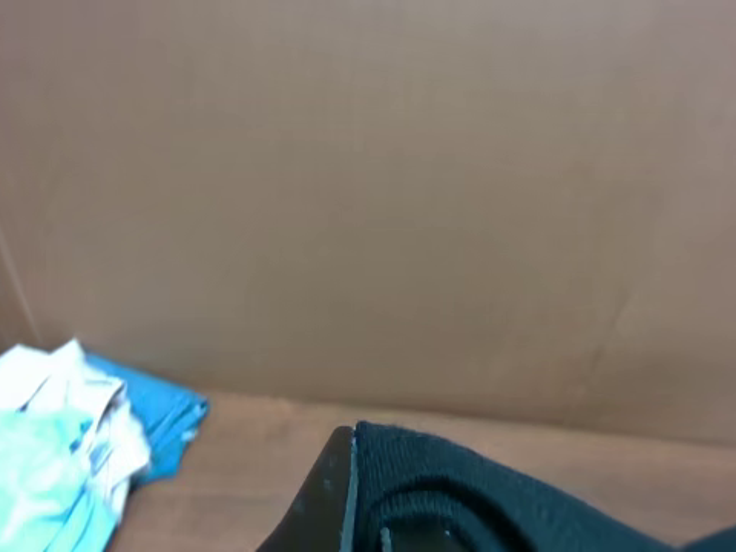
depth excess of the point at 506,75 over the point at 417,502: 438 mm
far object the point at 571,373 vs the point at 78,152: The point at 571,373
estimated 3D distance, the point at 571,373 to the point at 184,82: 638 mm
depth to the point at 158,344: 728 mm
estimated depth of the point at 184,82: 514 mm
